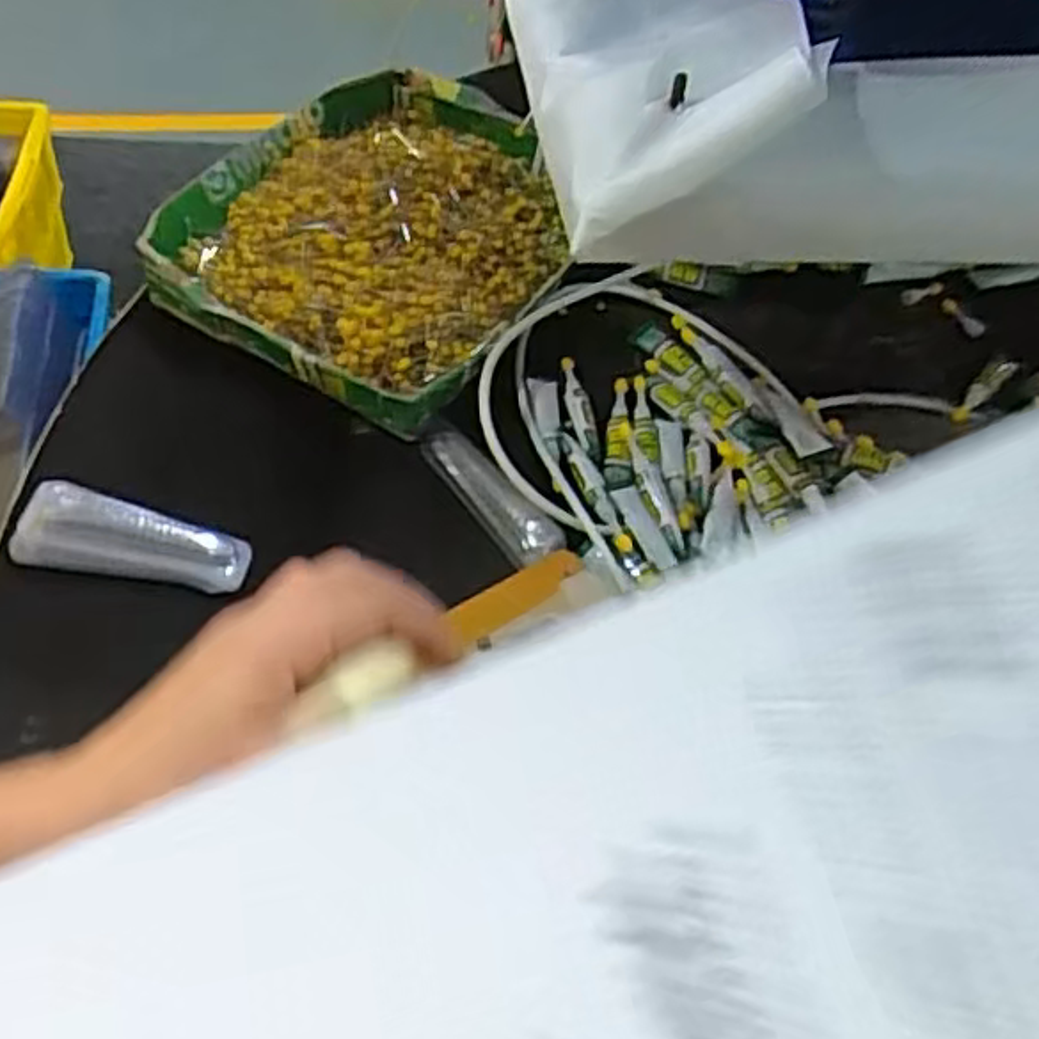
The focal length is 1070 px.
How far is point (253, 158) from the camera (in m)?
0.638
